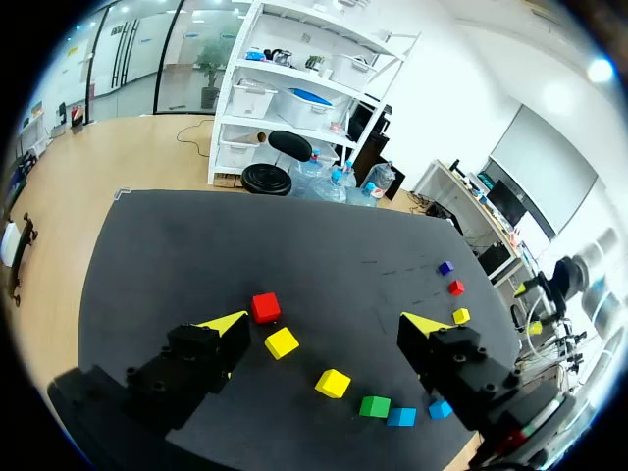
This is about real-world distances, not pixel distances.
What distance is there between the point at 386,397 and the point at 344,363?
0.308 feet

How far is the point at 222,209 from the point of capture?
358mm

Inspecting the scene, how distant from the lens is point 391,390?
251mm

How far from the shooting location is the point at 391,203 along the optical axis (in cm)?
231.4

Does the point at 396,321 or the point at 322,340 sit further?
the point at 396,321

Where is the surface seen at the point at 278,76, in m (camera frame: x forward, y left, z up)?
(1.242, 0.362, 1.311)

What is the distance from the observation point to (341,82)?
113.9 centimetres

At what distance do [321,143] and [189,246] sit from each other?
5.669ft

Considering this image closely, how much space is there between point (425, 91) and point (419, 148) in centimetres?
76.7

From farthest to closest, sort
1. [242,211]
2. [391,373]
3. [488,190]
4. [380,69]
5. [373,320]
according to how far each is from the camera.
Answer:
[488,190]
[380,69]
[242,211]
[373,320]
[391,373]

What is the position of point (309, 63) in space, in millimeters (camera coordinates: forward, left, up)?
(1067, 98, 1254)

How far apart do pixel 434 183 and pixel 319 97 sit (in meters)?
2.224

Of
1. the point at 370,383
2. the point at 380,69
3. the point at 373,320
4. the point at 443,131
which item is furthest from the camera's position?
the point at 443,131

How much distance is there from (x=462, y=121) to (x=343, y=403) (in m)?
3.039

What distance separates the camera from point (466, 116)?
1.846 meters

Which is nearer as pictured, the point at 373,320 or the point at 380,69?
the point at 373,320

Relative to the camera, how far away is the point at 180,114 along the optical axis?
2.020 m

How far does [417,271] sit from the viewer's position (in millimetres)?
478

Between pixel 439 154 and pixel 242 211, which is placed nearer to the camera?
pixel 242 211

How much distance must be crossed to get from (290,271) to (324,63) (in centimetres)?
146.9

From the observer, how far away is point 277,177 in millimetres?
1207

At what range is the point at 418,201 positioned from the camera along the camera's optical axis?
2796mm

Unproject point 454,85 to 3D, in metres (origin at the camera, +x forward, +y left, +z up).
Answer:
(1.545, -1.551, 1.818)
